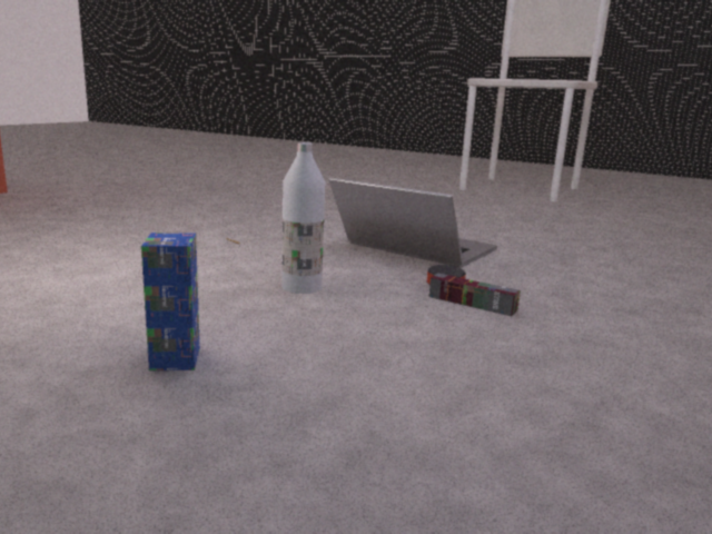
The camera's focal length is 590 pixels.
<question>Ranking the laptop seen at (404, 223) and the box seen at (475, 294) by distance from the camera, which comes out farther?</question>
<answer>the laptop</answer>
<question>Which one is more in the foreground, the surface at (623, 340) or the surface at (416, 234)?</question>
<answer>the surface at (623, 340)</answer>
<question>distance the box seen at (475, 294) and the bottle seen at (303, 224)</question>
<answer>1.2 ft</answer>
